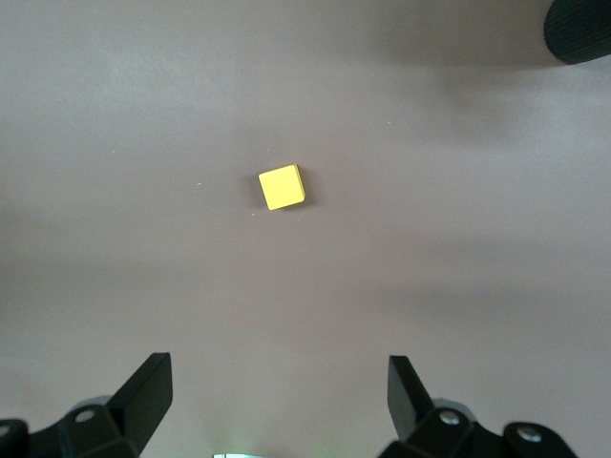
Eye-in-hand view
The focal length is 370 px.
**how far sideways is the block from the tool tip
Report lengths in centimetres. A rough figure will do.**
left: 2cm

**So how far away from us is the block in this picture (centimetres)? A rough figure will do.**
49cm

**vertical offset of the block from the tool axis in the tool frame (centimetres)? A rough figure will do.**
up: 8cm

